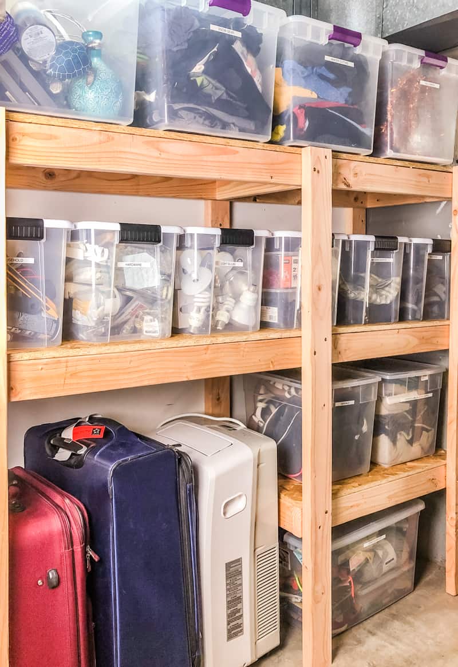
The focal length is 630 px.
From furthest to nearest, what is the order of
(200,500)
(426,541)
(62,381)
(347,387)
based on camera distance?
(426,541) > (347,387) > (200,500) > (62,381)

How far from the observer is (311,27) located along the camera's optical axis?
5.73ft

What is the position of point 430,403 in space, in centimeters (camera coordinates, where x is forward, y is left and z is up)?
(229, -73, -25)

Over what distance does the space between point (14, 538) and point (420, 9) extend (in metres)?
1.96

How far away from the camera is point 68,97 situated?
56.4 inches

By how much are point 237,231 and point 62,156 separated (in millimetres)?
544

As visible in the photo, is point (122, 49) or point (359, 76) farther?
point (359, 76)

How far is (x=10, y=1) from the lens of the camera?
139cm

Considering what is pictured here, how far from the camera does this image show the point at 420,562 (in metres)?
2.52

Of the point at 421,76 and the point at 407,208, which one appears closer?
the point at 421,76

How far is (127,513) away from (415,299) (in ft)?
4.16

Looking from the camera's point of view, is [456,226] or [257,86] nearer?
[257,86]

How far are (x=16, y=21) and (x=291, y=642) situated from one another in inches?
74.2

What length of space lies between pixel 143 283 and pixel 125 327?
0.12 metres

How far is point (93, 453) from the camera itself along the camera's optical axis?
62.8 inches

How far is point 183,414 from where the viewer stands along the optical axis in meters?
2.18

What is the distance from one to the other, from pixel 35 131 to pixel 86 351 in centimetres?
50

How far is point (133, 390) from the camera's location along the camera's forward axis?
2.17 m

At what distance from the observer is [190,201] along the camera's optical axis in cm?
225

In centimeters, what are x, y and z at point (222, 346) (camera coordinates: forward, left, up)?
(171, 2, -3)

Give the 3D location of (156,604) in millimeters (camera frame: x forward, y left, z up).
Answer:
(1581, 181, -676)

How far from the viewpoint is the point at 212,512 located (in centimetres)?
171

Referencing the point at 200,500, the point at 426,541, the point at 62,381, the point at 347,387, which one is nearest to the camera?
the point at 62,381
